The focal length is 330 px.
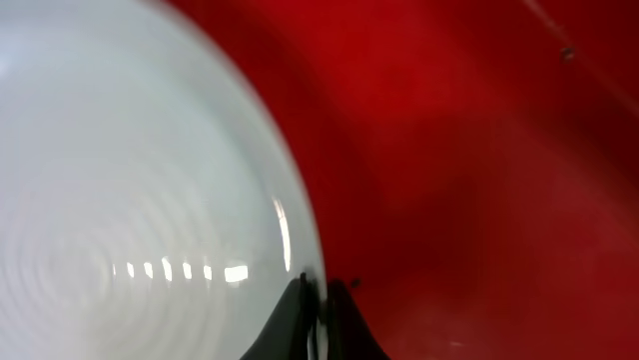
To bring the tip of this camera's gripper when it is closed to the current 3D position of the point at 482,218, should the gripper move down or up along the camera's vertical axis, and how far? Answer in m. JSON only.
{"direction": "up", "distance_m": 0.023}

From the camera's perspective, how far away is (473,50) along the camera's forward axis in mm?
87

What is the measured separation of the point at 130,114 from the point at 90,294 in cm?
6.9

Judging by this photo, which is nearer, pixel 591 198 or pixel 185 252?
pixel 591 198

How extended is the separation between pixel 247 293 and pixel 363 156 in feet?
0.203

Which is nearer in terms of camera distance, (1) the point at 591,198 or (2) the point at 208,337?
(1) the point at 591,198

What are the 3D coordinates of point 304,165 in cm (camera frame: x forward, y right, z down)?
(9.9, -0.5, -0.5)

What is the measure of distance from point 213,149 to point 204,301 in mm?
54

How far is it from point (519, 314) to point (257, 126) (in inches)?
3.79

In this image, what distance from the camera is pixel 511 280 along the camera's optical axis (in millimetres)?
92

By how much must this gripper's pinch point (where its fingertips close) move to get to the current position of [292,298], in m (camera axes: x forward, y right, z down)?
(-0.018, -0.006, -0.006)

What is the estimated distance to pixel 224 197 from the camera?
109 millimetres

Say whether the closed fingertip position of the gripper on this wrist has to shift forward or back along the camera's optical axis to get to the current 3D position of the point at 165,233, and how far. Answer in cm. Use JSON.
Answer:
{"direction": "forward", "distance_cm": 1.8}

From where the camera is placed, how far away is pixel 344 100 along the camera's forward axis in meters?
0.094

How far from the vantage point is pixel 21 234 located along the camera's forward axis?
11.9 centimetres

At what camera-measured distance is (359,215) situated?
98 mm

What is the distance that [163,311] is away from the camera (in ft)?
0.384

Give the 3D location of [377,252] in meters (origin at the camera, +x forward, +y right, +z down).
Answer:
(0.098, 0.018, 0.022)

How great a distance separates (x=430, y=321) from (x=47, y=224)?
0.454ft

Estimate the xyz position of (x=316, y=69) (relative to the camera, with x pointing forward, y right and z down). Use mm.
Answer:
(94, -1, -32)

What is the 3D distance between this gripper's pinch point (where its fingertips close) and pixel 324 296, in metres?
0.008

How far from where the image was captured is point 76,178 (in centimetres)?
11.5

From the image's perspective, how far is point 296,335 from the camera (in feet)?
0.205

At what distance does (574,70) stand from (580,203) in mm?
35

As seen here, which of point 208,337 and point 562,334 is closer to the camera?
point 562,334
